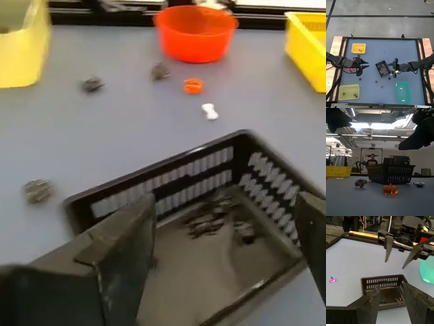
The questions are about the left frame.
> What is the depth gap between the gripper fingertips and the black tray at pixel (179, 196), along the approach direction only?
114 mm
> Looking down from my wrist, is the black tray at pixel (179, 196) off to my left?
yes
